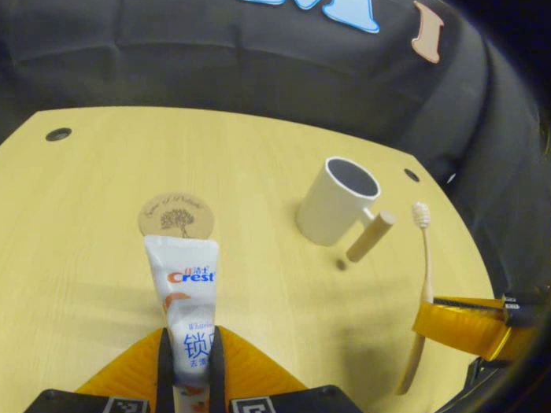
**distance camera the point at column 30, row 60
(a) 204 mm (b) 114 mm (c) 367 mm (d) 661 mm**
c

**Which is the more distant of the toothpaste tube seen at column 185, row 289 and the point at column 163, row 146?
(a) the point at column 163, row 146 (b) the toothpaste tube seen at column 185, row 289**
a

**Report the point-to-point distance between the point at column 349, row 120 and the toothpaste tube seen at column 185, row 289.
(a) 859 mm (b) 1851 mm**
a

**Is the point at column 8, row 241 located more distant from the camera compared to the point at column 271, row 164?
(a) Yes (b) No**
b

